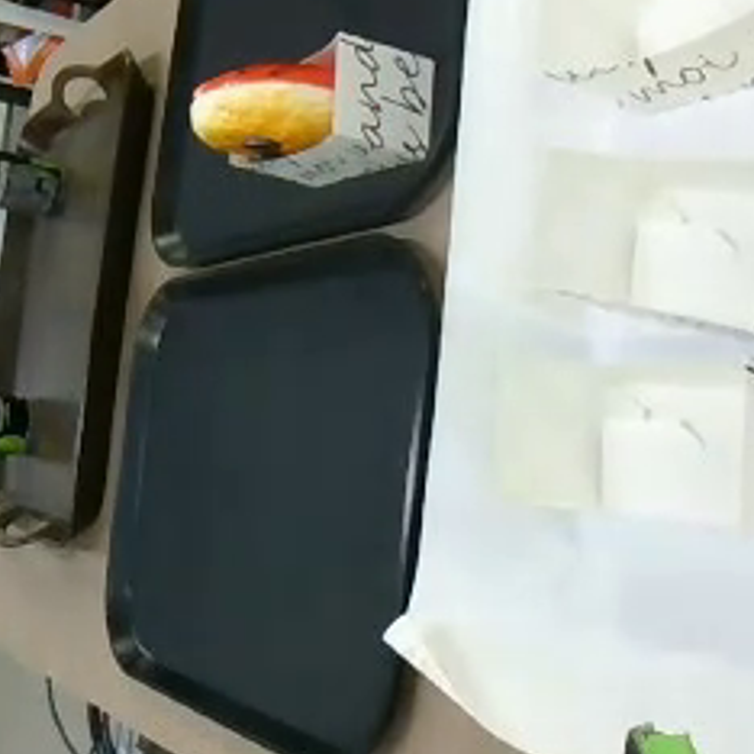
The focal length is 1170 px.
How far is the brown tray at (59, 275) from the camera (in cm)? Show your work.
Actual size ≈ 41.4 cm
Opposite edges: (30, 540), (90, 70)
Apparent size = sqrt((90 - 30)^2 + (540 - 70)^2) = 474 px
Distance = focal length * actual size / apparent size = 1170 * 41.4 / 474 = 102.2 cm
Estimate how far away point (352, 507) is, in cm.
57.5
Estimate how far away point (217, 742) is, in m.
0.67
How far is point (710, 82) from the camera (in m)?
0.39
